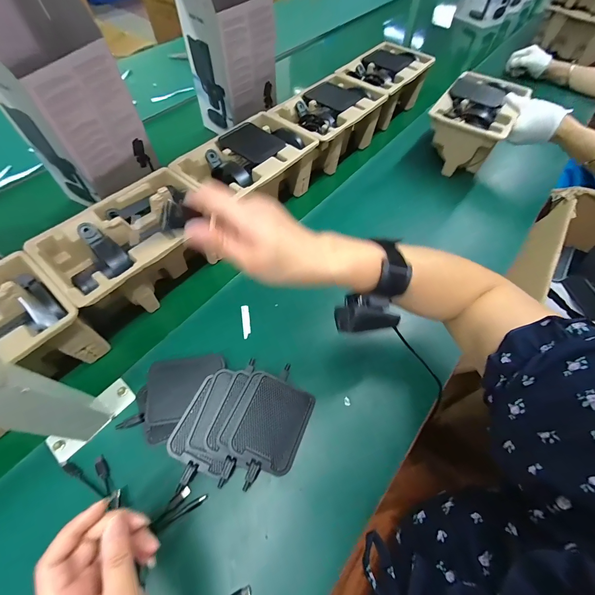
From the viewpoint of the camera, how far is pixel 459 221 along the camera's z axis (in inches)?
26.13

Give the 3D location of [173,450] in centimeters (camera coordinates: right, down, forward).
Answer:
(-14.3, 17.6, 33.5)

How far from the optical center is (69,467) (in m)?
0.335

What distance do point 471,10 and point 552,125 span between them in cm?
98.9

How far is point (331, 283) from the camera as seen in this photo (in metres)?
0.258

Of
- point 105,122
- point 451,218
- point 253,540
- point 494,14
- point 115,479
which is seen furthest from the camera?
point 494,14

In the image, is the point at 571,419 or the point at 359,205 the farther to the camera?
the point at 359,205

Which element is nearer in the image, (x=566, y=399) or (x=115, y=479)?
(x=566, y=399)

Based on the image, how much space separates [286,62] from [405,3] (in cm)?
100.9

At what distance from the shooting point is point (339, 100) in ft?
1.943

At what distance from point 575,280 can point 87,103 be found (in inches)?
35.77

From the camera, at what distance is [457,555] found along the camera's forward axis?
21.4cm

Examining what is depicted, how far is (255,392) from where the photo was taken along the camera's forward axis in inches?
14.44

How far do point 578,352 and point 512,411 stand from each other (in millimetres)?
62

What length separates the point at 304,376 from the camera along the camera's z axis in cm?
47.3

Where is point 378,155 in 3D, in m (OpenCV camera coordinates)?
(0.177, -0.313, 0.640)

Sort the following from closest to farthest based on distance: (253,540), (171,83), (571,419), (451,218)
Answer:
(571,419) < (253,540) < (451,218) < (171,83)

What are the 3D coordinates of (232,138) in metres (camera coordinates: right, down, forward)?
(-0.114, -0.281, 0.512)

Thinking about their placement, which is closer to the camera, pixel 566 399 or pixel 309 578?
pixel 566 399

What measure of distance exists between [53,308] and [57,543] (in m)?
0.236

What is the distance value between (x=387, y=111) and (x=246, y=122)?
36.8 centimetres

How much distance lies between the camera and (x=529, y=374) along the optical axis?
0.218 metres

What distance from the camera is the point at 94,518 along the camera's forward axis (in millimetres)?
230
